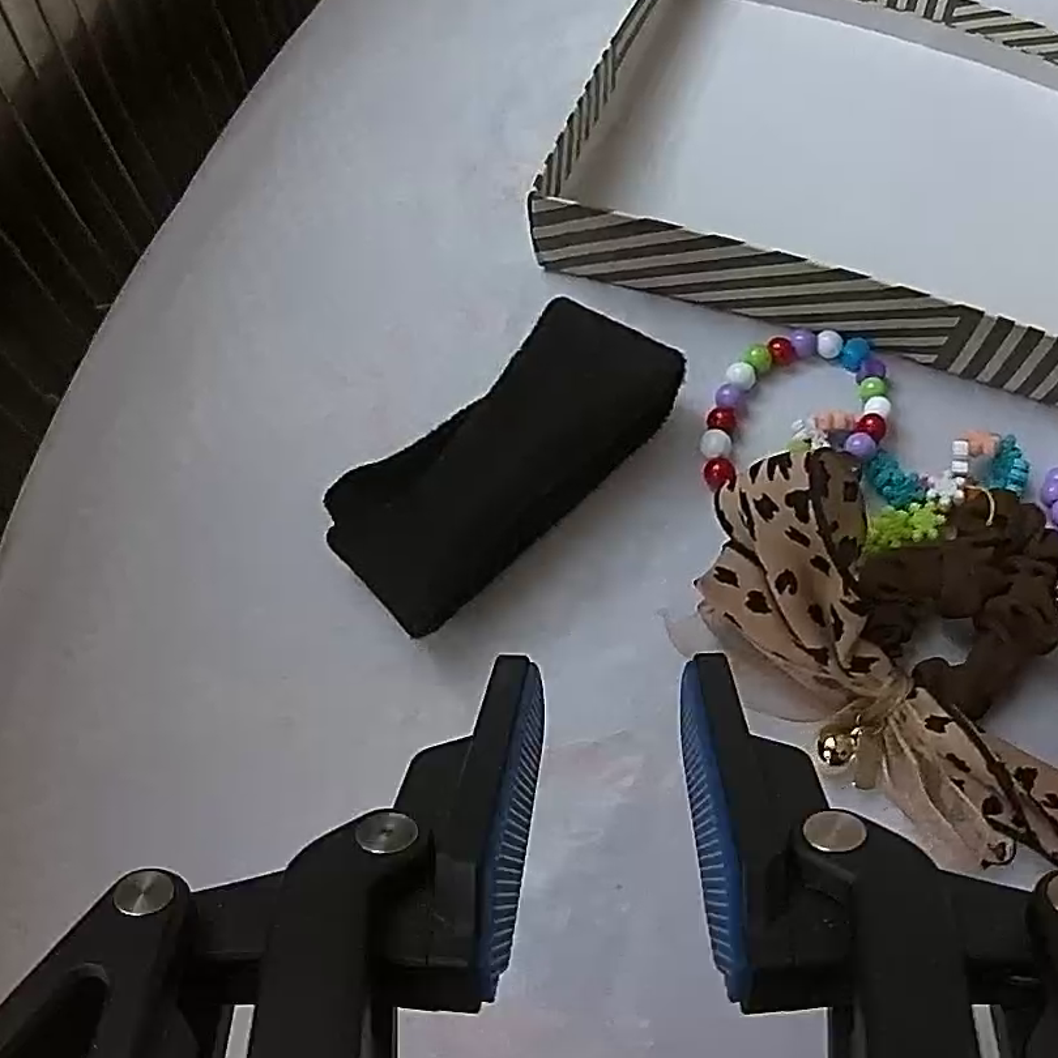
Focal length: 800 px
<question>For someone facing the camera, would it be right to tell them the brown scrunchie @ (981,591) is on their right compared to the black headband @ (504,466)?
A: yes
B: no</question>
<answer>B</answer>
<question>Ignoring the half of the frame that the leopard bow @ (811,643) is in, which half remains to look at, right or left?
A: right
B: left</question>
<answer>B</answer>
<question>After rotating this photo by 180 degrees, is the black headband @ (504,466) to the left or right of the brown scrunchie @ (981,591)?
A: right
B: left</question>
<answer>A</answer>
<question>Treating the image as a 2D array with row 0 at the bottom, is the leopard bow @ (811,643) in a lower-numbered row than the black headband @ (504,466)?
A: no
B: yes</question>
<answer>B</answer>
